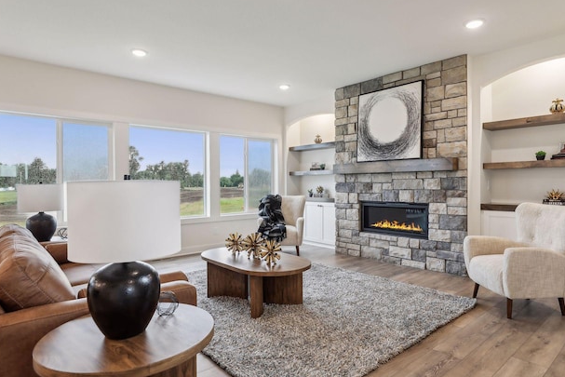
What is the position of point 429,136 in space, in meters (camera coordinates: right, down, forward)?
(1.93, -0.68, 4.53)

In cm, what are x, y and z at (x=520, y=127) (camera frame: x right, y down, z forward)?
(293, -74, 425)

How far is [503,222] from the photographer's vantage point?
13.3 ft

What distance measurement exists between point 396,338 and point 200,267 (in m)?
2.96

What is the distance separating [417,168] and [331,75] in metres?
1.77

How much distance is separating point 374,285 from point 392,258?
4.27ft

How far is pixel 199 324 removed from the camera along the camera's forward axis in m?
1.51

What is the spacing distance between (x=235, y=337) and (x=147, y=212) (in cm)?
155

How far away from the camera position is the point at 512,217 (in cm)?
399

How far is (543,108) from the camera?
413 centimetres

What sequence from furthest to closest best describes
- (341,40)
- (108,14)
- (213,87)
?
1. (213,87)
2. (341,40)
3. (108,14)

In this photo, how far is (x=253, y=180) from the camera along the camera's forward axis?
6713 millimetres

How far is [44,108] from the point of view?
4348mm

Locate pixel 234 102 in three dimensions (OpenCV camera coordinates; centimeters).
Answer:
(-87, -154, 622)

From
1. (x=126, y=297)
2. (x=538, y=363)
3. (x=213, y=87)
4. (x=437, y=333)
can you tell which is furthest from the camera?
(x=213, y=87)

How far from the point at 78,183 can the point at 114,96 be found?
4168 mm

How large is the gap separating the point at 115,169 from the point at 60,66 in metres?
1.47

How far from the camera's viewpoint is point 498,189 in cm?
446

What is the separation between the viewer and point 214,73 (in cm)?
480

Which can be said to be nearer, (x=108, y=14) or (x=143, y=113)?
(x=108, y=14)

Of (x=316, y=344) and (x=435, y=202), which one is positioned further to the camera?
(x=435, y=202)

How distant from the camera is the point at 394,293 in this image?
3472mm

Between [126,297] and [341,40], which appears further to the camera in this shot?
[341,40]
